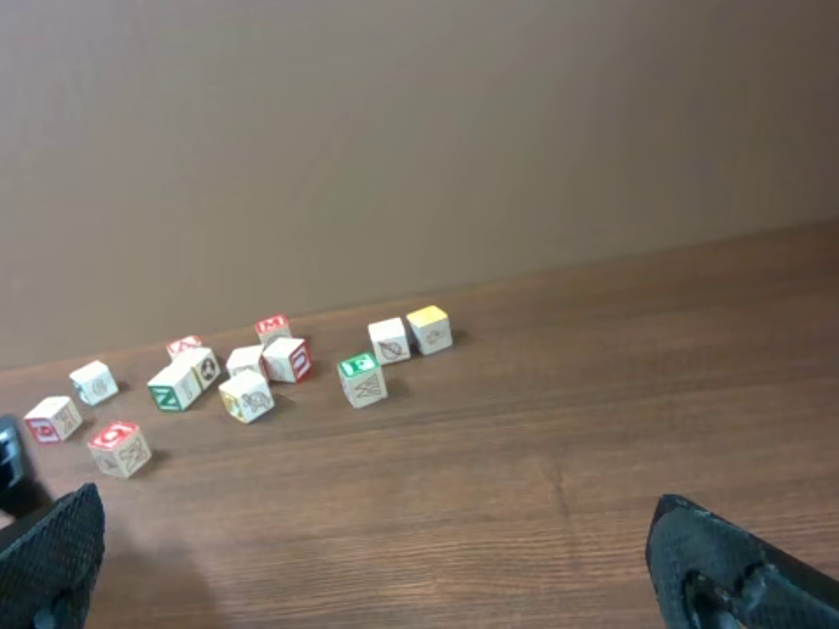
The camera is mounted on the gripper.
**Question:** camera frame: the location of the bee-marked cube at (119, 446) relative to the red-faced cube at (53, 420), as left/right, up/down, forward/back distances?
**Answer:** 9.2 centimetres right; 0.6 centimetres down; 7.1 centimetres back

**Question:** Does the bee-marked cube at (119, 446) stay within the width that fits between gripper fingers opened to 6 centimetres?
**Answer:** yep

